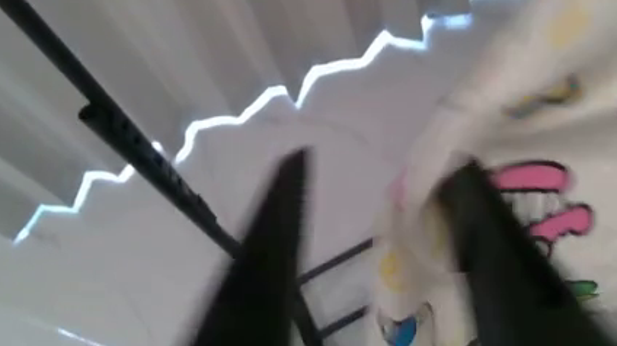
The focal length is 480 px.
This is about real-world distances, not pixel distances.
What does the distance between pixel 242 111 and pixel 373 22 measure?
48.7 cm

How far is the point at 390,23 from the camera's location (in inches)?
56.63

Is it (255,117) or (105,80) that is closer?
(105,80)

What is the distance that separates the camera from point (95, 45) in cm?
118.5

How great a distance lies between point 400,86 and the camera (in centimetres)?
138.2

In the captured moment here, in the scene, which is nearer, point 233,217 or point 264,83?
point 233,217

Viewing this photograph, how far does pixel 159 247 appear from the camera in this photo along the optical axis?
130.3 cm

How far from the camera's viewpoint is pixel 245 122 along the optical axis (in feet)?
4.84

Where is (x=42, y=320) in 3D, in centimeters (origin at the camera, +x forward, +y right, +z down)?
(127.3, -69.3, 38.7)

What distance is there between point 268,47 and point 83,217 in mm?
738

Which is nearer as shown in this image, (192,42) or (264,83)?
(192,42)

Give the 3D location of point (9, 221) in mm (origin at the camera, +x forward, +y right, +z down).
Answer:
(1438, -878, 143)

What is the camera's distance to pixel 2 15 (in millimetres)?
1047

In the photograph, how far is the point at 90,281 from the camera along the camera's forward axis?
51.13 inches

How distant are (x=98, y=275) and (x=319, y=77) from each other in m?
0.85

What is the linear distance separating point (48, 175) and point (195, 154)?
415mm

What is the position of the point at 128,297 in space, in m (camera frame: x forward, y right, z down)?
(1.241, -0.459, 0.319)

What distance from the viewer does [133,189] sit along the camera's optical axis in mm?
1439

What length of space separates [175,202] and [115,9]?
2.309 feet

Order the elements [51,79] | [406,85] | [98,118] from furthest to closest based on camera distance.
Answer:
[406,85], [51,79], [98,118]

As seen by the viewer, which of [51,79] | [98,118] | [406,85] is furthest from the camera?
[406,85]

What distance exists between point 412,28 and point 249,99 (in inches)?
21.40

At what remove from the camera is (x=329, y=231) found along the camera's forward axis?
1.19 metres
